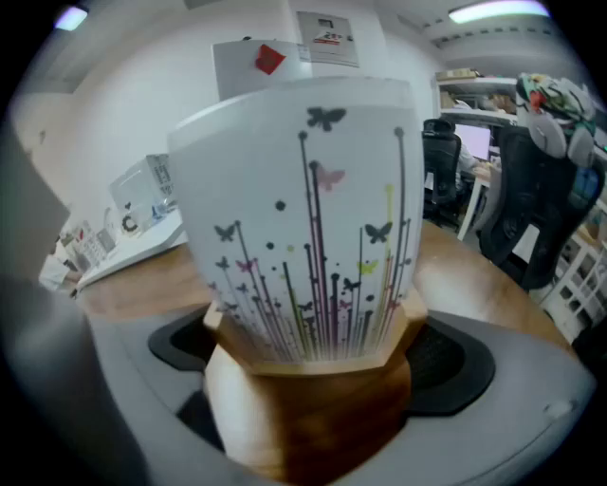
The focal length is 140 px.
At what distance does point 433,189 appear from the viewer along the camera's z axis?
1142mm

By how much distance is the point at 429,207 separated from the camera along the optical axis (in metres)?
1.294

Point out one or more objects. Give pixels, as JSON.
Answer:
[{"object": "card holder", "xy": [303, 219]}]

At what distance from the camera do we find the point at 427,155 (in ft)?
3.409

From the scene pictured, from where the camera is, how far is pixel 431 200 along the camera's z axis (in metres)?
1.229
